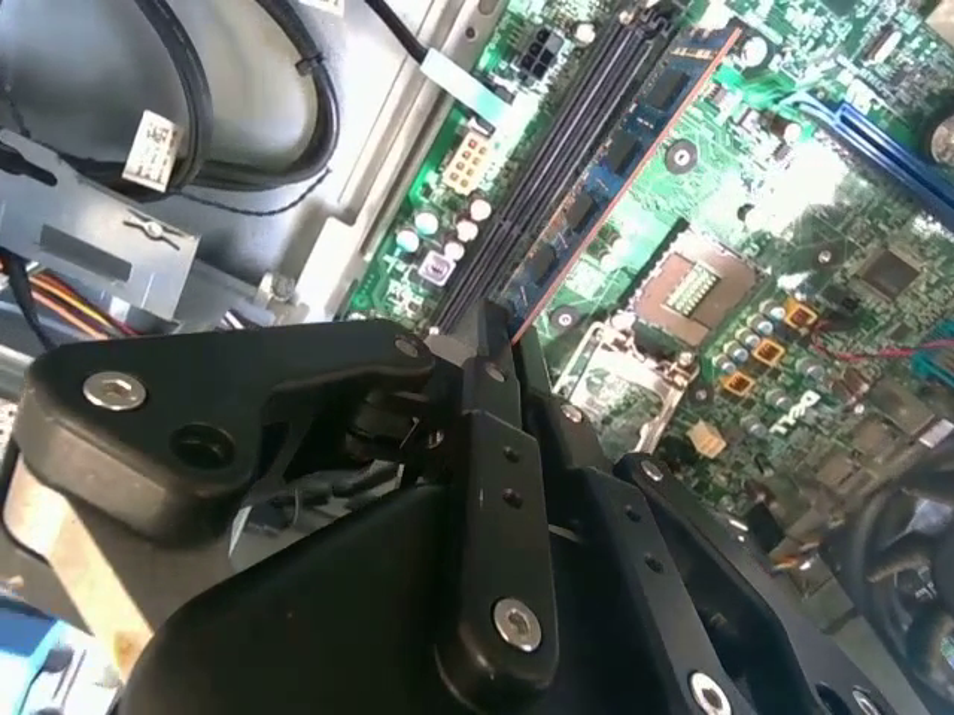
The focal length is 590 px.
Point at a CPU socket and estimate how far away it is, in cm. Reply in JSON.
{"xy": [693, 282], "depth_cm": 23.7}
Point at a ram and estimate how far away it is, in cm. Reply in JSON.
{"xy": [604, 188], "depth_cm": 14.1}
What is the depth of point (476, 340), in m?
0.141
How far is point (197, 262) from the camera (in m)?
0.228
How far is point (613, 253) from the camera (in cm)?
23.0
